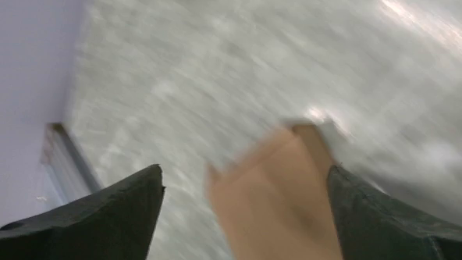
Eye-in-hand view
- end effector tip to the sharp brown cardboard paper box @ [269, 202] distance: 3.3 centimetres
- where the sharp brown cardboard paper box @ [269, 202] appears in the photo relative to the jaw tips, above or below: below
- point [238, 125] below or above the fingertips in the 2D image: above
